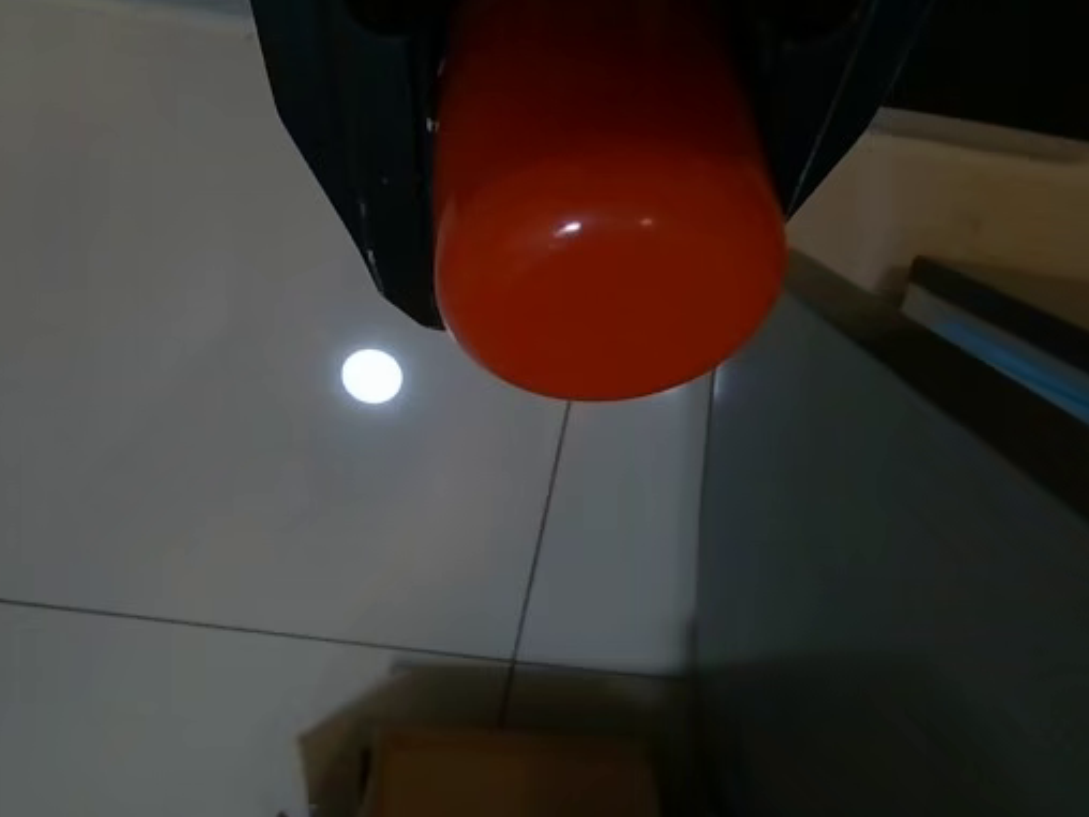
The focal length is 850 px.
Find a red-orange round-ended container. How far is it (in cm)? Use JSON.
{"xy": [609, 176], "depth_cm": 6.0}
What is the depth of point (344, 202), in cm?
7.7
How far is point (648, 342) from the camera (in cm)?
6.9
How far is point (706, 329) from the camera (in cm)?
6.8
